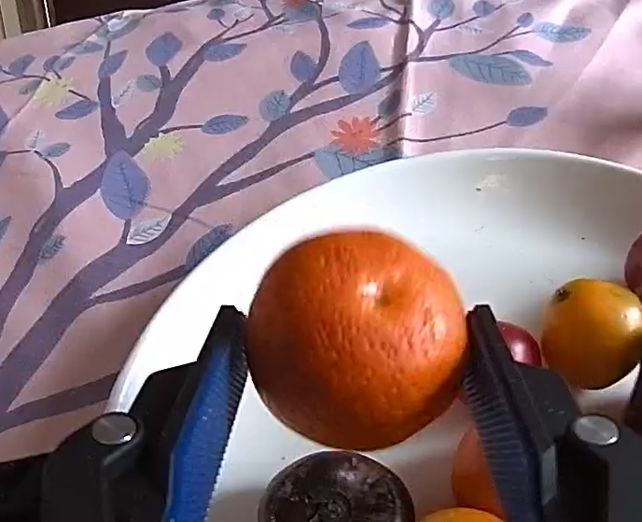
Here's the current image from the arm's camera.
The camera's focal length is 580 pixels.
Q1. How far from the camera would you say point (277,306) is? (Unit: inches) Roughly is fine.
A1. 4 in

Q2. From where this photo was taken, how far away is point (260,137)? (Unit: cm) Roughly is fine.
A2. 31 cm

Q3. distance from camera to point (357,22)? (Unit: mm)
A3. 360 mm

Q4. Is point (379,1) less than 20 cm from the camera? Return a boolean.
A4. false

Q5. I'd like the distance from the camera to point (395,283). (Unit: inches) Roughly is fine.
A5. 4 in

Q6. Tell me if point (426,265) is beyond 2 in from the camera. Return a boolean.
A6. true

